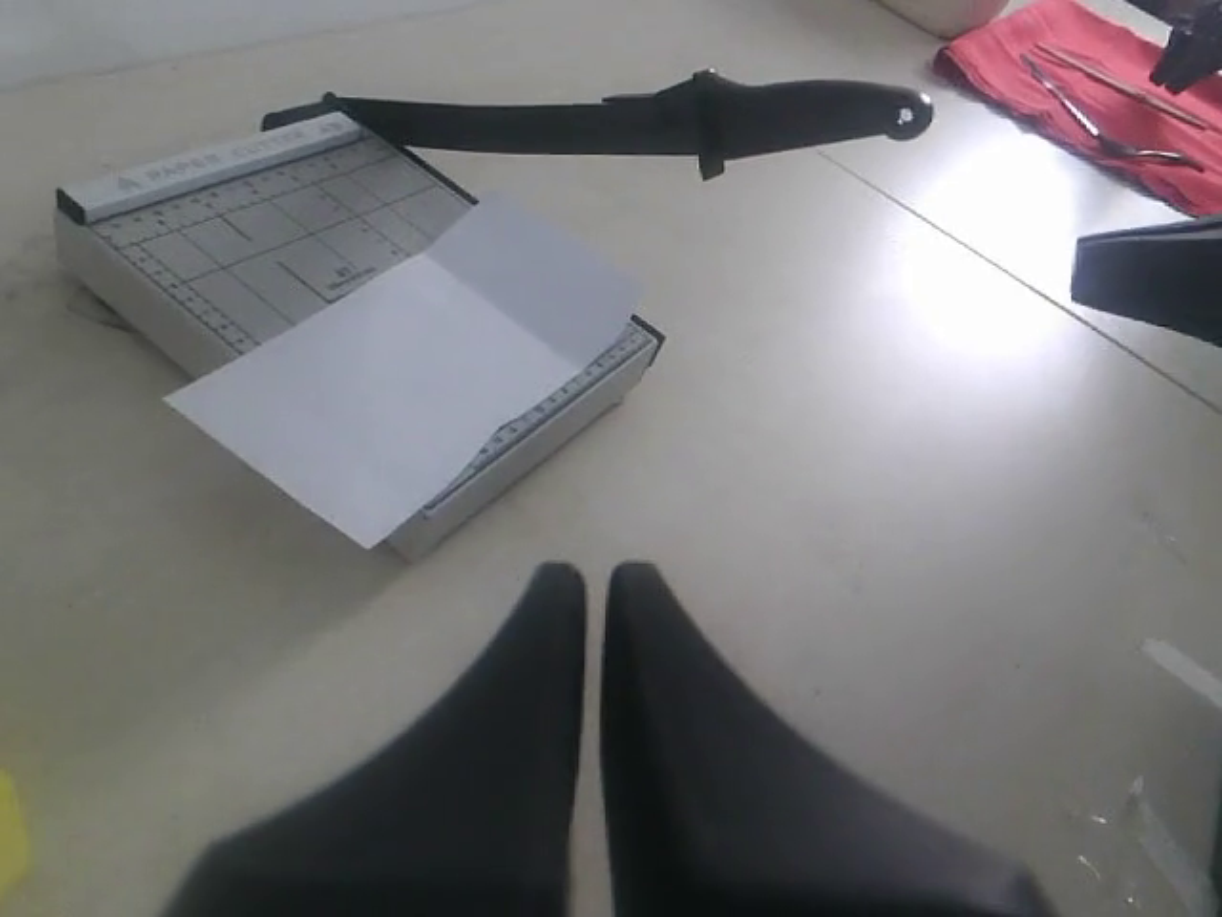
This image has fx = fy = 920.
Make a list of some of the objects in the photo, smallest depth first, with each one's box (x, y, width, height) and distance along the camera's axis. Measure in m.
1. white paper sheet: [168, 199, 472, 349], 0.377 m
2. paper cutter: [55, 113, 608, 447], 0.415 m
3. red cloth: [936, 0, 286, 216], 1.078 m

